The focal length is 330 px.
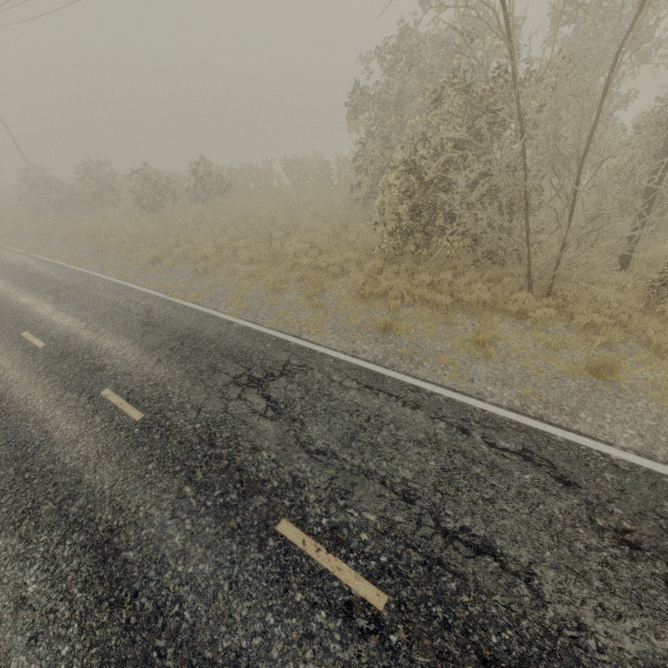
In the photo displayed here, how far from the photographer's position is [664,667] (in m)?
3.31

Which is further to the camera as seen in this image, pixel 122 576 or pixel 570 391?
pixel 570 391

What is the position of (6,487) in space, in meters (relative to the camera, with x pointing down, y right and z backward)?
(2.90, -6.16, -6.29)

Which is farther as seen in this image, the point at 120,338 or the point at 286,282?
the point at 286,282

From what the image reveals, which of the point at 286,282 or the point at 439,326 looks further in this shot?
the point at 286,282

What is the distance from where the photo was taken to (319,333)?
29.6 feet

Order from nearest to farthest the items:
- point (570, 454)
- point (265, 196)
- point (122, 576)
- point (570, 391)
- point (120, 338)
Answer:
point (122, 576)
point (570, 454)
point (570, 391)
point (120, 338)
point (265, 196)

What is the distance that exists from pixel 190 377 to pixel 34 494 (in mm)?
3348

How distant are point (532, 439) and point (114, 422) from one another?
8.17m

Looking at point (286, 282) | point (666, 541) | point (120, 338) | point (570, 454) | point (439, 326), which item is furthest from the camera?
point (286, 282)

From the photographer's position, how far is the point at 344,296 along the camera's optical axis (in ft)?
34.1

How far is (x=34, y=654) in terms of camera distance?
4.21 metres

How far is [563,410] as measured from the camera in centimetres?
605

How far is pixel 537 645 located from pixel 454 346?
5314 millimetres

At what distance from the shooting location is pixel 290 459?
5.80 meters

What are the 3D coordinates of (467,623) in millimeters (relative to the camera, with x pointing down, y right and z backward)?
(3276, 1505, -3777)

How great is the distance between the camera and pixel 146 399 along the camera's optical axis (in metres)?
7.59

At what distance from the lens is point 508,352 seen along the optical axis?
7.38 metres

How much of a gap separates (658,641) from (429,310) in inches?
272

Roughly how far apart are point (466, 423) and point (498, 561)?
2171mm

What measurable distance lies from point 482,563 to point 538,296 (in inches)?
272

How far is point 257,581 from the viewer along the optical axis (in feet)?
14.5

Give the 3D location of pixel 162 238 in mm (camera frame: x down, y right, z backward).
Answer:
(-4892, -8795, -17109)
